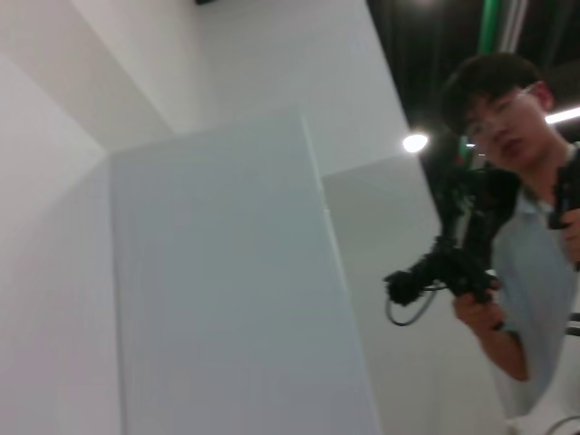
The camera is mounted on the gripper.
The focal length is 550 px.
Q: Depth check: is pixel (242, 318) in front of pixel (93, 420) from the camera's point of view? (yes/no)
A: no
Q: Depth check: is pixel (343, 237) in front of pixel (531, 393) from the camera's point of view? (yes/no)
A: no
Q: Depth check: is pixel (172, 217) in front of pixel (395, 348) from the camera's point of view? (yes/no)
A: yes
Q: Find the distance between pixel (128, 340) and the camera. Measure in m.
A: The camera is 0.947 metres from pixel (128, 340).
